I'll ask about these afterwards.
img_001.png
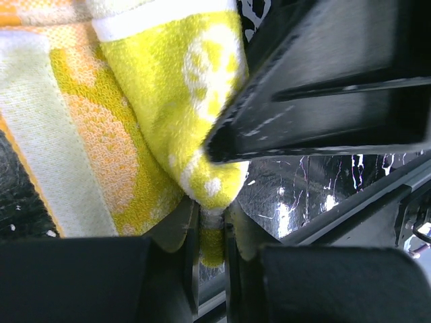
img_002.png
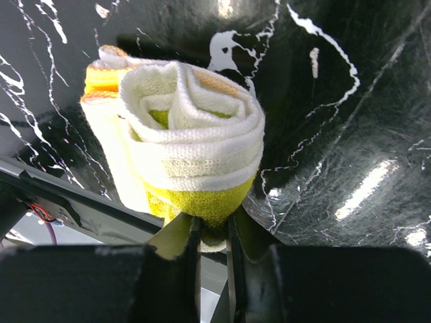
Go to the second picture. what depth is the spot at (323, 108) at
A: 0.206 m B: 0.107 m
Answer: B
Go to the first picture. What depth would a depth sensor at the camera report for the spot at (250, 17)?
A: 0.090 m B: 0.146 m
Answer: B
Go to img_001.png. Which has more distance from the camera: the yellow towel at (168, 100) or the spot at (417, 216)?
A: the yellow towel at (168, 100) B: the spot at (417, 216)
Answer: B
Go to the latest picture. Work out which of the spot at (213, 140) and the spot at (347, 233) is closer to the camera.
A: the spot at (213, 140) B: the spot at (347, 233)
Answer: A
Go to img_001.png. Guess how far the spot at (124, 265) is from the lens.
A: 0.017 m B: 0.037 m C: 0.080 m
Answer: B
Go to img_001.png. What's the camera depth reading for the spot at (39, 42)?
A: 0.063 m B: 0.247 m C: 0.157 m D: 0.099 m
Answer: D
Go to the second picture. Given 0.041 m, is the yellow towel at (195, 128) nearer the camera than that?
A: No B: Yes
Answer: A
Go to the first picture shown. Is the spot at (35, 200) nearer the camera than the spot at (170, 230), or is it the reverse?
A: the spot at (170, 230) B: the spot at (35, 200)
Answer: A
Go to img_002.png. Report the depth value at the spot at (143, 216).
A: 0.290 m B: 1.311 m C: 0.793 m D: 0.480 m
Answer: A
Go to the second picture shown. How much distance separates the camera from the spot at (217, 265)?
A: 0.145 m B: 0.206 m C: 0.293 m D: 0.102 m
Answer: C
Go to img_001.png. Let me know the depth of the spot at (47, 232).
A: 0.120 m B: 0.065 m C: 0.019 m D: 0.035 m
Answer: A
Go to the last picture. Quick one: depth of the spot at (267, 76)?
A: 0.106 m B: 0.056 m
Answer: A
